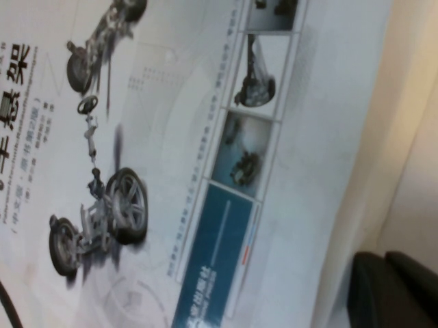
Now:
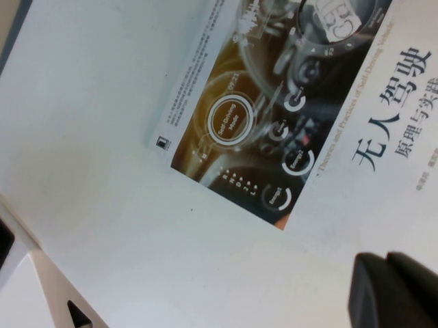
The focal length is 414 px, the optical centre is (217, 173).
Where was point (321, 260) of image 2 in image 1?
out of view
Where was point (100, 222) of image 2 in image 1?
out of view
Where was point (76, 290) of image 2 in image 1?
out of view
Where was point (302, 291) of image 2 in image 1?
out of view
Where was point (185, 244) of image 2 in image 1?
out of view
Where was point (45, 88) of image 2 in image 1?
out of view
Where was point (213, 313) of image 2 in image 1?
out of view
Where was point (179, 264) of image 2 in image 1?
out of view
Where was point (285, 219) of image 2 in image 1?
out of view
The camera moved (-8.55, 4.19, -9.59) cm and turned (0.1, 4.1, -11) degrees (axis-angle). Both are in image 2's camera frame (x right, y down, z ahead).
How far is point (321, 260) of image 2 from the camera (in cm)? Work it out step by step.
Match in image 1: out of view, so can't triangulate
Depth by eye ≈ 26.0 cm
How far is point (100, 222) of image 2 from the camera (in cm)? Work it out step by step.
Match in image 1: out of view, so can't triangulate
Depth by eye ≈ 38.0 cm
